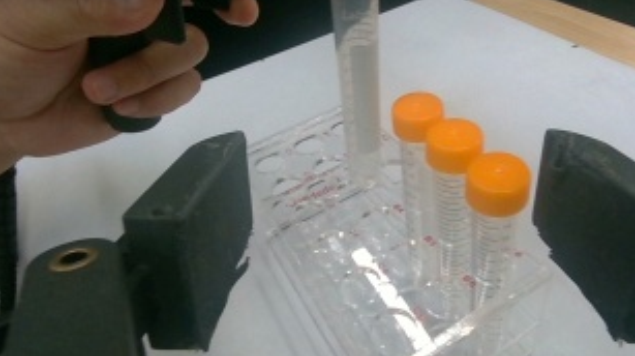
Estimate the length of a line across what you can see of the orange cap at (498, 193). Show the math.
Actual size: about 2.1 cm
Opposite edges: (498, 154), (498, 216)
Size in pixels = 216 - 154 = 62 px
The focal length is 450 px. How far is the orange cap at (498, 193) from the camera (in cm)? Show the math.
Depth = focal length * actual size / size in pixels = 450 * 2.1 / 62 = 15.2 cm
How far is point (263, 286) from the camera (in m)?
0.270
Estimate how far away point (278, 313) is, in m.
0.255
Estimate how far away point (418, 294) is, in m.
0.176
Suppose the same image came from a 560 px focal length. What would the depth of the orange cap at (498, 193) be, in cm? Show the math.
Depth = focal length * actual size / size in pixels = 560 * 2.1 / 62 = 19.0 cm
